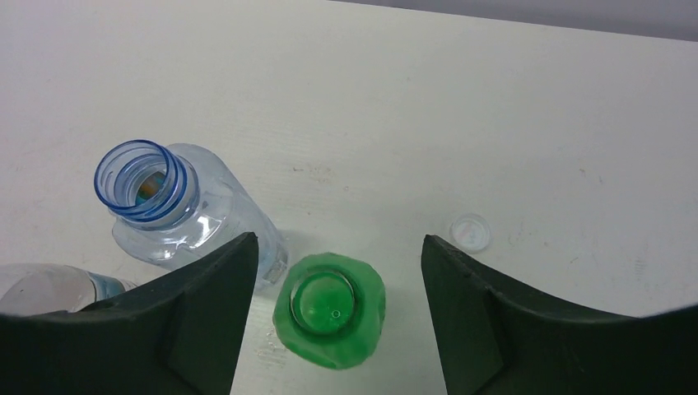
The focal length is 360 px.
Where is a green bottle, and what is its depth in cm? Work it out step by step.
Position in the image: (330, 304)
Edge pixels: (315, 363), (347, 256)
Size in pixels = sqrt((347 - 315)**2 + (363 - 256)**2) = 112 px
Physical size ~ 4.3 cm
Depth = focal length * physical size / size in pixels = 360 * 4.3 / 112 = 13.8 cm
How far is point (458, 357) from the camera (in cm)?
10.4
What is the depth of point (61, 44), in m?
0.377
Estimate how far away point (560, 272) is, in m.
0.288
